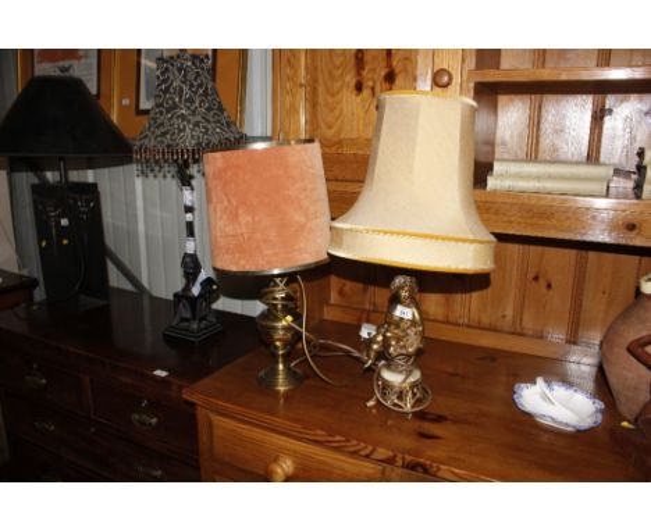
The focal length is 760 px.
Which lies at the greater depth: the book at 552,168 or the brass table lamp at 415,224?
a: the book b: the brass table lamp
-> a
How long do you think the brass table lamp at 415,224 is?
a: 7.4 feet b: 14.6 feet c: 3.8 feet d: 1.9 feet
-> d
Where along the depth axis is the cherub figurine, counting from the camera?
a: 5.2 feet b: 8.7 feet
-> a
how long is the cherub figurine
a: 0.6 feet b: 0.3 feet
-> a
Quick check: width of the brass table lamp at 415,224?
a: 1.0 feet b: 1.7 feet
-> a
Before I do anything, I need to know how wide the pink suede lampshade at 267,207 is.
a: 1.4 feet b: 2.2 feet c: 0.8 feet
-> c
